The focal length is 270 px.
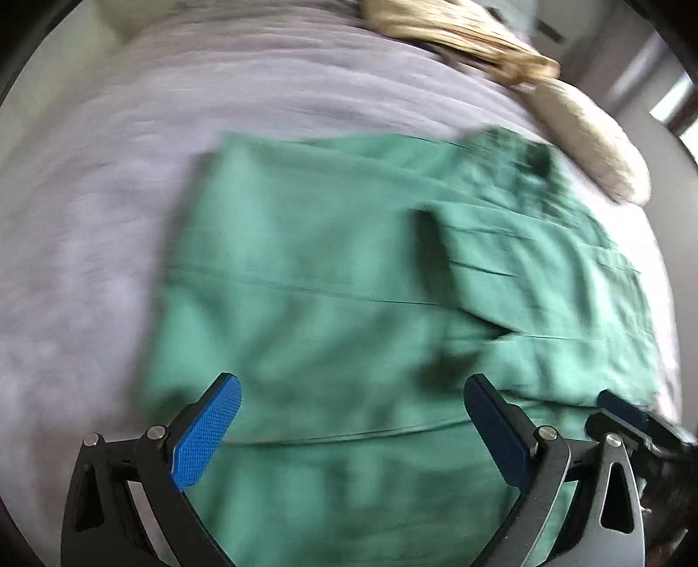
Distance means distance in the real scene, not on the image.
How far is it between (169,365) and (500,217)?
0.296 m

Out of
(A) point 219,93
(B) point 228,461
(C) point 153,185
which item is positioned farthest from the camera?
(A) point 219,93

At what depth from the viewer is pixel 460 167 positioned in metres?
0.249

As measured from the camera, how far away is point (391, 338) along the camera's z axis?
189 mm

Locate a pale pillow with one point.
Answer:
[597, 144]

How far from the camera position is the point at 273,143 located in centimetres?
21.0

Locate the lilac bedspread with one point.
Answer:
(109,196)

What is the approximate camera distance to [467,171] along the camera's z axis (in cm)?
24.9

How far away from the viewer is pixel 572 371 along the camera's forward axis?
0.194 meters

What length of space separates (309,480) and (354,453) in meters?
0.035

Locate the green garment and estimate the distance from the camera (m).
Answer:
[331,279], 0.186 m

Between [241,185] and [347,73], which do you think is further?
[347,73]

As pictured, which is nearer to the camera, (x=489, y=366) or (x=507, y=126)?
(x=489, y=366)

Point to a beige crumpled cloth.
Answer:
[458,39]

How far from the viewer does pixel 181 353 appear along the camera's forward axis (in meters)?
0.141

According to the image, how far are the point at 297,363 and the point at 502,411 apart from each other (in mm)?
118

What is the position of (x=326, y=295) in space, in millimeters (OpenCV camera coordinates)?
(-17, 0, 180)

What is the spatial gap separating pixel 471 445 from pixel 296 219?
0.216 m

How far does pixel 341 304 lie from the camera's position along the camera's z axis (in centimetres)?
18.4

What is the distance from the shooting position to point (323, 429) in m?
0.150

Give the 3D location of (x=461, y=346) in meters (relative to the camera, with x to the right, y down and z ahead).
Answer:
(0.085, 0.039, 0.193)
